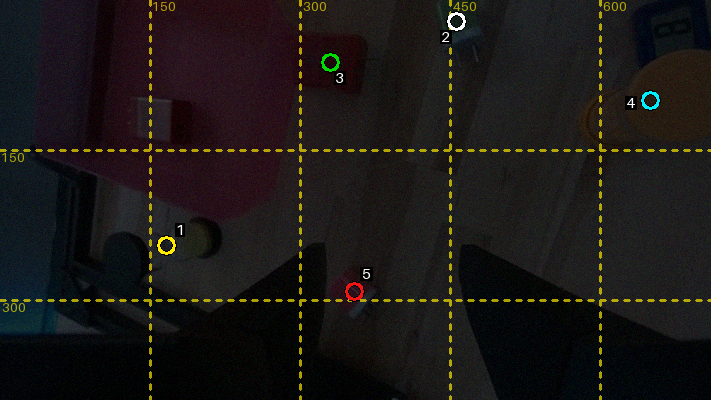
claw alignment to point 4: right: 5.3 inches, then up: 1.7 inches
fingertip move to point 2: right: 2.4 inches, then up: 3.6 inches, then forward: 7.7 inches
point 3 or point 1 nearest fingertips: point 3
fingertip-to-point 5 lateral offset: left: 0.5 inches
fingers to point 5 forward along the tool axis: 6.8 inches
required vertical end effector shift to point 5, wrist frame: down: 4.9 inches
